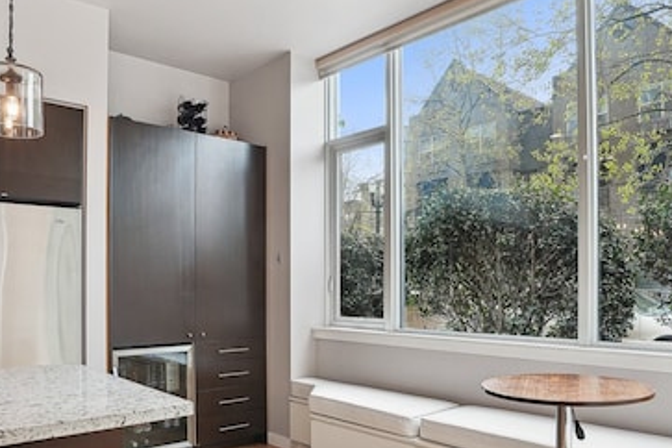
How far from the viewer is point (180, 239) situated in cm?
415

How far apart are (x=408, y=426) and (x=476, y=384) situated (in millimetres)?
550

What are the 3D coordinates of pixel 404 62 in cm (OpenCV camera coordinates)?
(49, -112, 423)

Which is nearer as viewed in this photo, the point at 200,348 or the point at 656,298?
the point at 656,298

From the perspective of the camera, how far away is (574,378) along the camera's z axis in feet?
7.67

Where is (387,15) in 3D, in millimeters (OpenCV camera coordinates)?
(343, -1346, 3969)

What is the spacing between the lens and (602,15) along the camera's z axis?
3147 millimetres

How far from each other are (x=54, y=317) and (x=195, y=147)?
156cm

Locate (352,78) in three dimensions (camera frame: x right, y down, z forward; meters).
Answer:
(0.13, -1.10, 4.62)

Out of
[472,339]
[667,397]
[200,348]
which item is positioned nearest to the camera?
[667,397]

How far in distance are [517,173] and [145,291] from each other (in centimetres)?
253

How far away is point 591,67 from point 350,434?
2.43 metres

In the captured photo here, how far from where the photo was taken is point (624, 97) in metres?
3.01

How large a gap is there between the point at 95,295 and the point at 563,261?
2.80 metres

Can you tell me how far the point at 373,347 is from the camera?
3.98 m

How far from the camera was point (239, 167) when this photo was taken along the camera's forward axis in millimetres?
4535

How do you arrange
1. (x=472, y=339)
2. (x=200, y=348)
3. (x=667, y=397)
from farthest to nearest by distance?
(x=200, y=348)
(x=472, y=339)
(x=667, y=397)

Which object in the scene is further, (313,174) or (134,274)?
(313,174)

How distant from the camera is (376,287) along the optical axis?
4.25 meters

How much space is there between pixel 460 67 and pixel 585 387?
2398mm

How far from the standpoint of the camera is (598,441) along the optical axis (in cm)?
246

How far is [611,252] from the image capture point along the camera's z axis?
2978 mm

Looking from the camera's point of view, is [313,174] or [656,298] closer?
[656,298]
